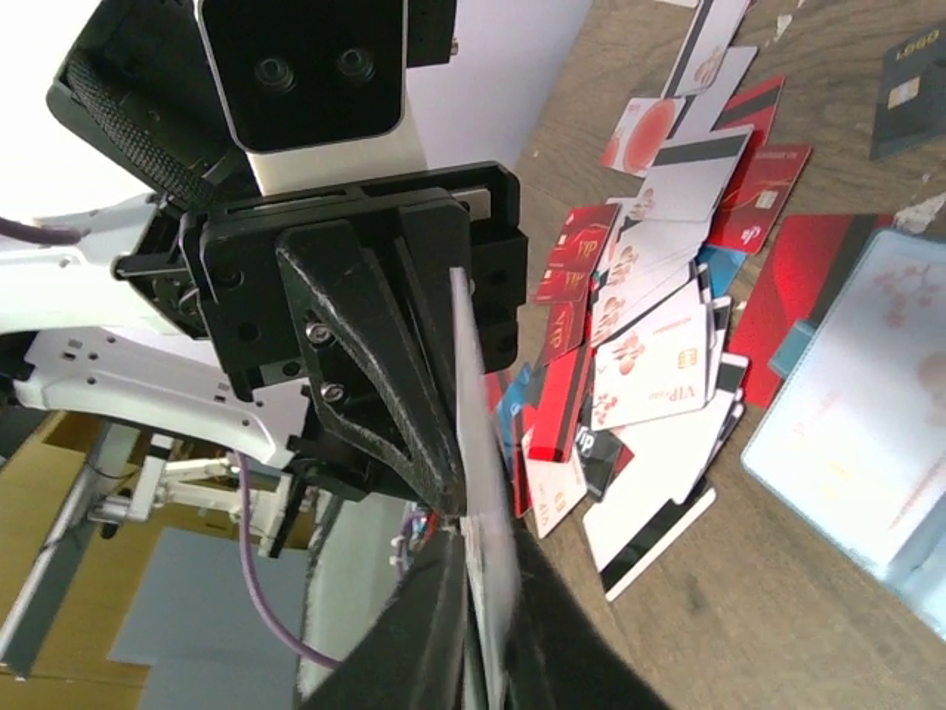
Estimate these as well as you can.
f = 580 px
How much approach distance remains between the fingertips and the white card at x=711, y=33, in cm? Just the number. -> 34.8
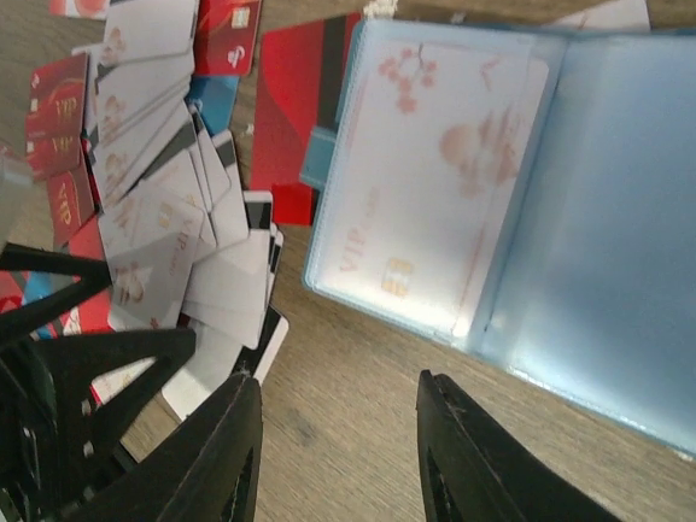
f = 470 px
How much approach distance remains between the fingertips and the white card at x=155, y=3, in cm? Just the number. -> 20.9
